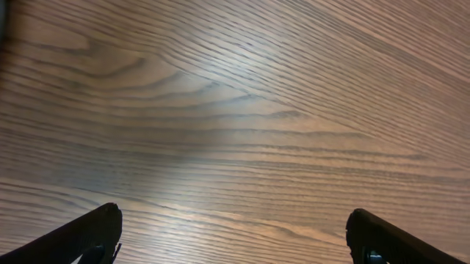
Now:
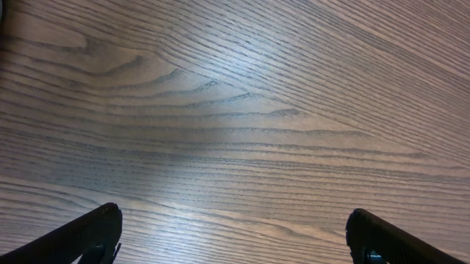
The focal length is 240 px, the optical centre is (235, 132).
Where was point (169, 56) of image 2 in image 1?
[171, 58]
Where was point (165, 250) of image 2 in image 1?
[165, 251]
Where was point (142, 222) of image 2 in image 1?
[143, 223]
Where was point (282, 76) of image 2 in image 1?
[283, 78]
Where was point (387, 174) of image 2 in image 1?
[387, 175]
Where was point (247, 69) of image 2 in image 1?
[248, 71]
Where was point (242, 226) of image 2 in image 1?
[243, 228]
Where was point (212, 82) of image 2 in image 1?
[213, 84]
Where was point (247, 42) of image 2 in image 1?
[249, 44]
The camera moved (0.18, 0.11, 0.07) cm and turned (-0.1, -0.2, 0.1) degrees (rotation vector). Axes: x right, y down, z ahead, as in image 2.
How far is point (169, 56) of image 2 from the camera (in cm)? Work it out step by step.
Same point in image 1: (171, 58)
Lens distortion: small
With the camera's turn undone = (171, 58) rotated by (0.1, 0.2, -0.1) degrees = (172, 58)
Shift in x = 172 - 169 = 3 px, too small to triangulate
Estimated depth ~ 19.0 cm
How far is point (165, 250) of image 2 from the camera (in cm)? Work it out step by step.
Same point in image 1: (165, 251)
Lens distortion: small
With the camera's turn undone = (165, 251) rotated by (0.1, 0.2, -0.1) degrees = (166, 250)
Shift in x = 166 - 165 = 1 px, too small to triangulate
Estimated depth ~ 23.6 cm
